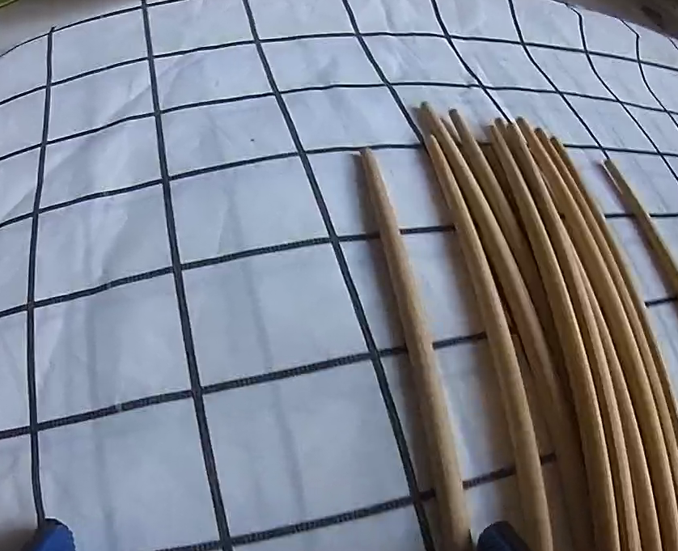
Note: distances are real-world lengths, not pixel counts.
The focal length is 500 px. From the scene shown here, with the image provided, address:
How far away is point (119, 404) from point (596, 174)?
0.657ft

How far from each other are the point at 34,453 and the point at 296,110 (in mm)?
148

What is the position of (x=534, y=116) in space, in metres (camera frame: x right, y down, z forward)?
(0.089, -0.075, 0.207)

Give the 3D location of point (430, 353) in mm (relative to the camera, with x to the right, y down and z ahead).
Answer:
(25, 20, 131)

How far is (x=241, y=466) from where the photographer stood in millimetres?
110

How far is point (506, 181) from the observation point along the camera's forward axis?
0.175m

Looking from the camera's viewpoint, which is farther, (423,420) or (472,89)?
(472,89)

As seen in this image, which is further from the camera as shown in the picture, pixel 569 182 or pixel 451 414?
pixel 569 182

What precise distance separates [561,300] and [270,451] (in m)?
0.094

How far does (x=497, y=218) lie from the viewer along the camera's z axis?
163 mm

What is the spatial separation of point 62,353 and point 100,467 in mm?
35

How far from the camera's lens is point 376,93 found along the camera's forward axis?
0.644 ft

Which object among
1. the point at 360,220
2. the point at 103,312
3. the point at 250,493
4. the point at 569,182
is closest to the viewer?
the point at 250,493

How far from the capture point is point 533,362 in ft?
0.438

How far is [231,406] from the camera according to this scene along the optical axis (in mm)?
118

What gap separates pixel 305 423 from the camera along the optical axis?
0.118m

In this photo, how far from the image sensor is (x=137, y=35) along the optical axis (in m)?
0.198

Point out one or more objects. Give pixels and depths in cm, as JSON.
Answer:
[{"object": "dark grid", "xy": [16, 328], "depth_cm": 12.4}]
